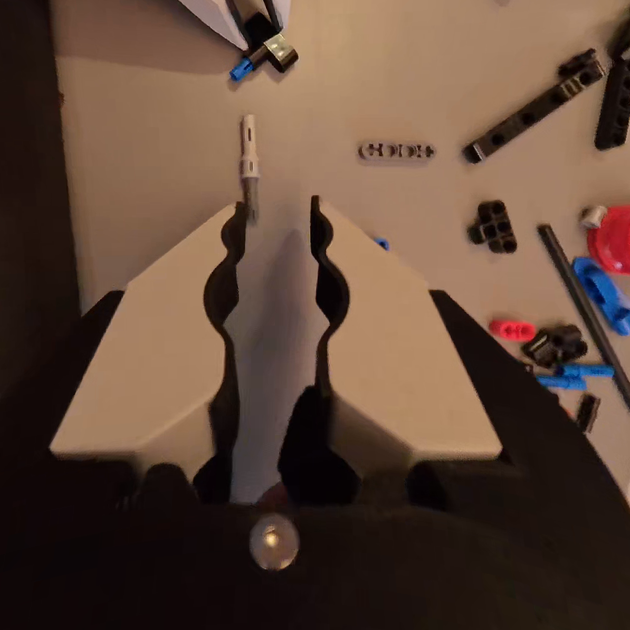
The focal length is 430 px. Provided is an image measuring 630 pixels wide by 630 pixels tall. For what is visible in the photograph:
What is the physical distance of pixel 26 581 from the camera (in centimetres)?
4.9

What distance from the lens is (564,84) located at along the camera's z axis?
0.174m

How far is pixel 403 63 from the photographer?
0.164 meters

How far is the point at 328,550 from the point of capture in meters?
0.054

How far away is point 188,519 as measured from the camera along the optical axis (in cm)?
5.5

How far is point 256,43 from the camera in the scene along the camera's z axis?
145 millimetres

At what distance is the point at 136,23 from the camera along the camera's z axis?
0.138 metres

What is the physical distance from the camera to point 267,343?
17.1 centimetres

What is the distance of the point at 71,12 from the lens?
5.18 inches
